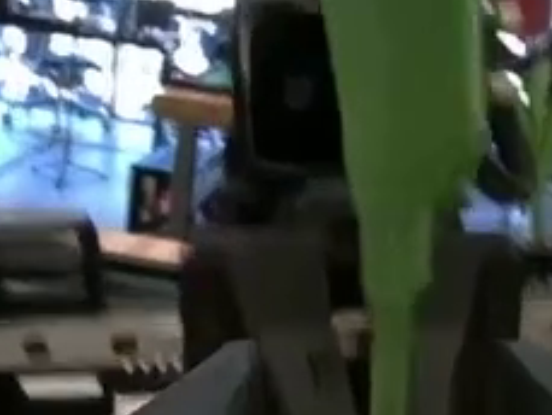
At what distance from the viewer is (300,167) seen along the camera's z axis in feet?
0.735

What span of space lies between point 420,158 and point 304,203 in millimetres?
101

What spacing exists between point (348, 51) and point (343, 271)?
7.7 cm

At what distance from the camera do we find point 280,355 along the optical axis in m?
0.154

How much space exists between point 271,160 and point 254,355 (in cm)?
12.7

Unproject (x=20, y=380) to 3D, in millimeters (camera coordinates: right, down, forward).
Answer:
(-63, 43, 194)

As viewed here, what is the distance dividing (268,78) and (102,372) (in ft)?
0.295

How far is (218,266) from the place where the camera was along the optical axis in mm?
174

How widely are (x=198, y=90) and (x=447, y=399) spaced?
1910 millimetres

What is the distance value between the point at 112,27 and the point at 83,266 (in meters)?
4.084

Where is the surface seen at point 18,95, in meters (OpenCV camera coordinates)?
(-1.369, -0.592, 4.238)

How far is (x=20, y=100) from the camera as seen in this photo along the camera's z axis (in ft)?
13.953

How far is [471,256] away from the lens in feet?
0.552

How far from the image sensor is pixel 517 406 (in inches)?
3.67

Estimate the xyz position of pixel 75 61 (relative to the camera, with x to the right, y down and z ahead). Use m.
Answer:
(-1.042, -0.758, 4.165)

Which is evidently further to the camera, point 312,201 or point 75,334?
point 312,201

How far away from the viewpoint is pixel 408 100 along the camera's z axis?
112 millimetres

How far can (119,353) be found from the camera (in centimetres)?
18.9

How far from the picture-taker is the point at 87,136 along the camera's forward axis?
428.5 cm
